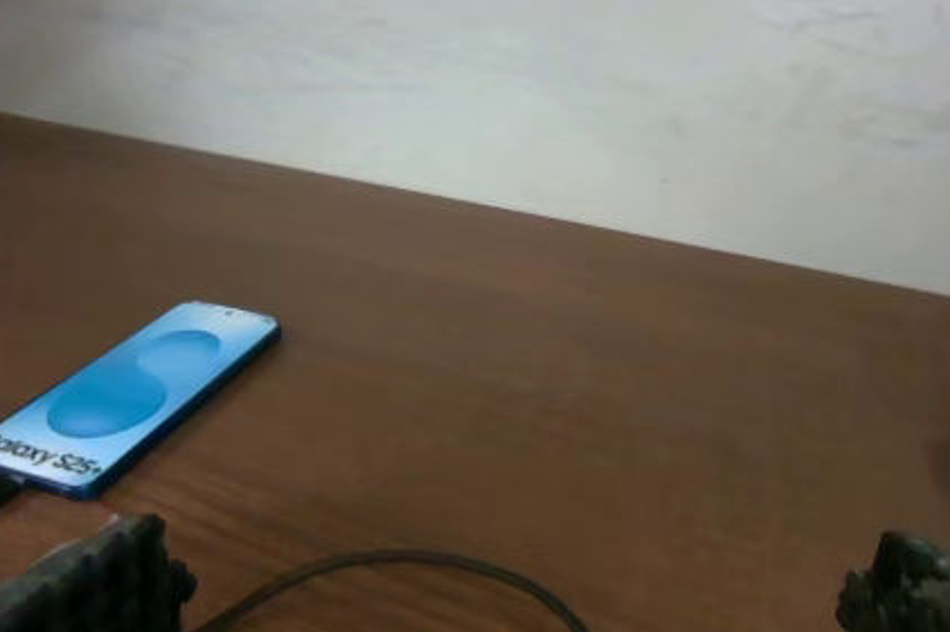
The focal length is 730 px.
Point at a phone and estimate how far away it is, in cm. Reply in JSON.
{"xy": [73, 439], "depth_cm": 34.8}
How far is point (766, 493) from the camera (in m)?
0.364
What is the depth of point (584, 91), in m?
0.599
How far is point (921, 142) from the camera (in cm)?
54.0
